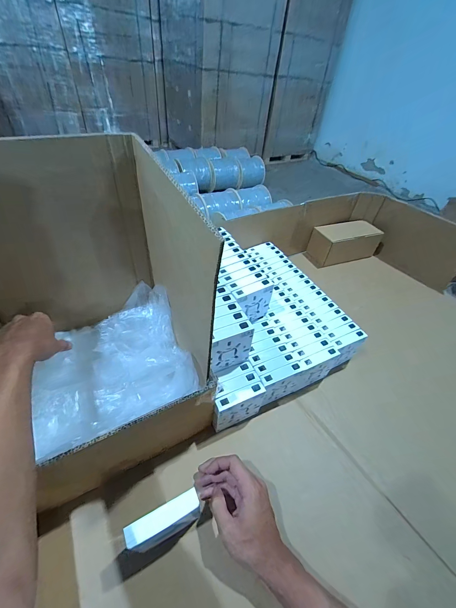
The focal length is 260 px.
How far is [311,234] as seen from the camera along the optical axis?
827 millimetres

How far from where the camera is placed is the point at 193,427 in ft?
1.445

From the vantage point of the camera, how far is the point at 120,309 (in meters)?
0.571

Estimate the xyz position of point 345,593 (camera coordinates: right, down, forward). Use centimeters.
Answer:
(14.8, 36.3, 32.6)

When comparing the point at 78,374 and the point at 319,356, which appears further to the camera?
the point at 319,356

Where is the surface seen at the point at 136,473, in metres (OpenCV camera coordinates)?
(-0.140, 0.259, 0.398)

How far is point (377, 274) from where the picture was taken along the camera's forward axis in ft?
2.169

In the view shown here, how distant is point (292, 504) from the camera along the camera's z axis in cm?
39.1

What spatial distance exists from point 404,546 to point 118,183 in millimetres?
674

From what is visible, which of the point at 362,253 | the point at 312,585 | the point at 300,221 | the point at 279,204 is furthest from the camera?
the point at 279,204

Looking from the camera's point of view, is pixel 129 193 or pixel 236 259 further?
pixel 236 259

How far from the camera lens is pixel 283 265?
672mm

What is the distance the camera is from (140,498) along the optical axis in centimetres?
38.0

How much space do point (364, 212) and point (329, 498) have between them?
846 millimetres

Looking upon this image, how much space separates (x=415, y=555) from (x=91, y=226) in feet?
2.240

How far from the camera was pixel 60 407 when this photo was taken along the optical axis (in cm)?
38.0

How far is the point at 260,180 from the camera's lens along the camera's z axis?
8.809 ft

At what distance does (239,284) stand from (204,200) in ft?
5.628

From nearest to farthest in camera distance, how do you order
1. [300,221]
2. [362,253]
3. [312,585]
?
[312,585], [300,221], [362,253]

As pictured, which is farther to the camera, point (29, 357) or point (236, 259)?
point (236, 259)

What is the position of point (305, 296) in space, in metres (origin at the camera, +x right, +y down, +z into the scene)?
(0.178, -0.017, 0.596)

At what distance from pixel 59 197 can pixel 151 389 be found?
1.034ft

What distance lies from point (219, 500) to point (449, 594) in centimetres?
31.1
